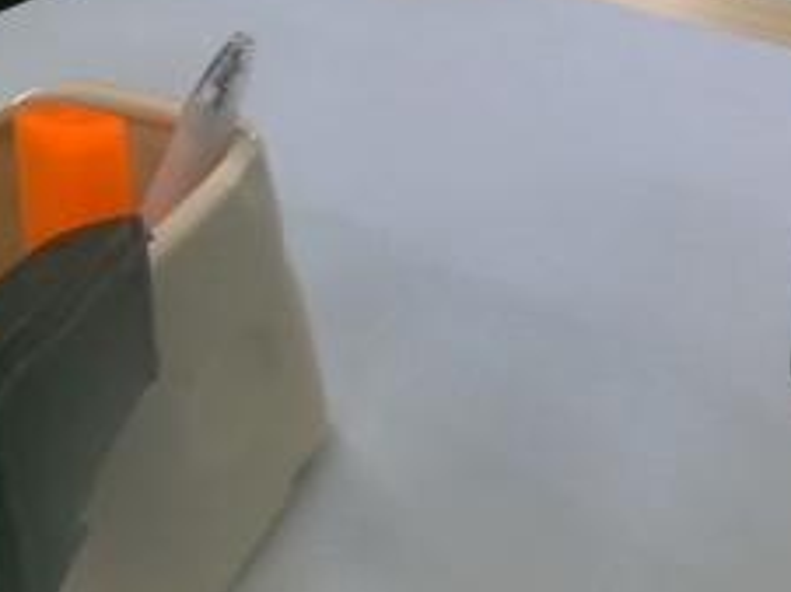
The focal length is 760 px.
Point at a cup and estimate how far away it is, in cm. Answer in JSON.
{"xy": [194, 359], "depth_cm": 15.5}
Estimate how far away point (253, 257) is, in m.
0.165
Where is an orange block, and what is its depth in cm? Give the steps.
Position in the image: (71, 176)
Edges: (19, 178), (130, 164)
Size in pixels = √((130 − 19)² + (178 − 164)²) = 112 px
Real size ≈ 2.3 cm
Depth = focal length × real size / size in pixels = 760 × 2.3 / 112 = 15.6 cm
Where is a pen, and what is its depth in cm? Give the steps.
Position in the image: (201, 131)
Edges: (176, 120), (228, 142)
Size in pixels = √((228 − 176)² + (142 − 120)²) = 56 px
Real size ≈ 1.2 cm
Depth = focal length × real size / size in pixels = 760 × 1.2 / 56 = 16.3 cm
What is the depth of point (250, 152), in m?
0.161
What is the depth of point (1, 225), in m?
0.194
